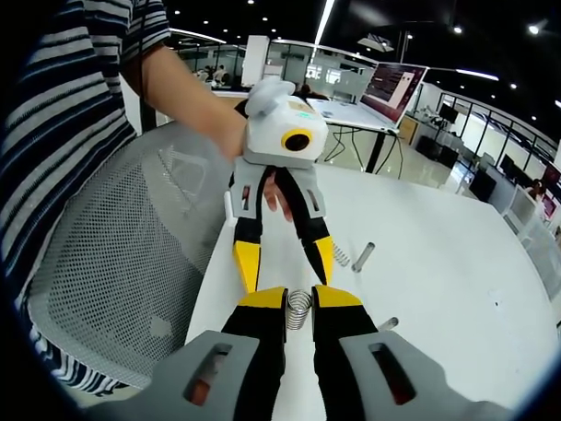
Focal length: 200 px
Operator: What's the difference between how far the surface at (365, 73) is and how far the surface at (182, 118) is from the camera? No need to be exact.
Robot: That's about 3848 mm.
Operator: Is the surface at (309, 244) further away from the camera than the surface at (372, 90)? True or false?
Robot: False.
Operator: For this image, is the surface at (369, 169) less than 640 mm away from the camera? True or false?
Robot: False.
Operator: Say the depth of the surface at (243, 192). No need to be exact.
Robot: Maybe 180 mm.
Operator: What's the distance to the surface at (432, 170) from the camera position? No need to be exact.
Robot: I'd say 3176 mm.
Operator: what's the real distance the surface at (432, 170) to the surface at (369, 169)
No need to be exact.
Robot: roughly 3732 mm
